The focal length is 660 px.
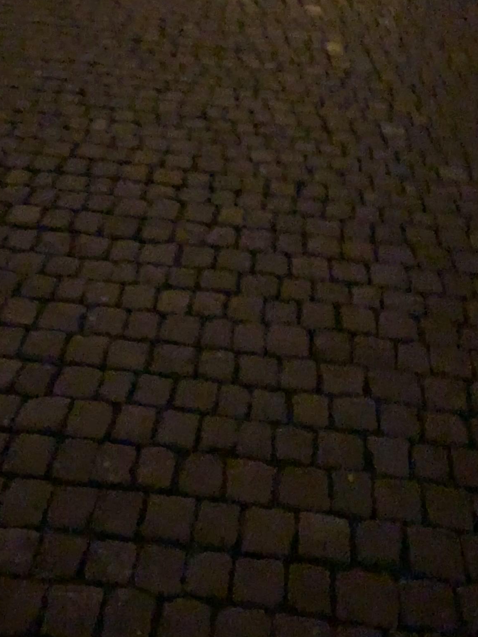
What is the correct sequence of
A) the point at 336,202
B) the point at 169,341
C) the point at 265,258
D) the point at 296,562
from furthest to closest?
the point at 336,202 > the point at 265,258 > the point at 169,341 > the point at 296,562

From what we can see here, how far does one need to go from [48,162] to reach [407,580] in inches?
69.1

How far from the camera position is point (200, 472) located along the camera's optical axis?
4.81 feet

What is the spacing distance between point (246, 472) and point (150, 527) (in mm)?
238

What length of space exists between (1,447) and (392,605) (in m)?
0.87

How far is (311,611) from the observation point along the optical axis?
126 centimetres

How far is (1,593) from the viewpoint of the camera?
1235mm

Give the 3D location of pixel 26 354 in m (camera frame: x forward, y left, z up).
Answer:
(1.67, 0.54, -0.09)

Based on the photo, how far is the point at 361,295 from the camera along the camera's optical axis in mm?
1863

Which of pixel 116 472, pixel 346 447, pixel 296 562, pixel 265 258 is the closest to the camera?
pixel 296 562

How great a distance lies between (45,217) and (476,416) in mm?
1385

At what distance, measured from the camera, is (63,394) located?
1587 millimetres

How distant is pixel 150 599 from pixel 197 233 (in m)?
1.11

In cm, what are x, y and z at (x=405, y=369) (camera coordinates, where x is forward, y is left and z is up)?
(172, -43, -13)

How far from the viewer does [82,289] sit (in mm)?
1844

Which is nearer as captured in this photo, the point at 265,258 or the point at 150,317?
the point at 150,317

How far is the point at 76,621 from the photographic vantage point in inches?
47.9

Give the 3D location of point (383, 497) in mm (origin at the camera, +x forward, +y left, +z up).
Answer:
(1451, -310, -383)

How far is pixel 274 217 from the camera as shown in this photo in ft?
6.92

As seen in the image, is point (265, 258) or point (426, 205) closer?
point (265, 258)

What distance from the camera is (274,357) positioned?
5.62 ft

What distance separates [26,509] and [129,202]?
1095mm

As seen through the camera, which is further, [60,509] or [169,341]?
[169,341]
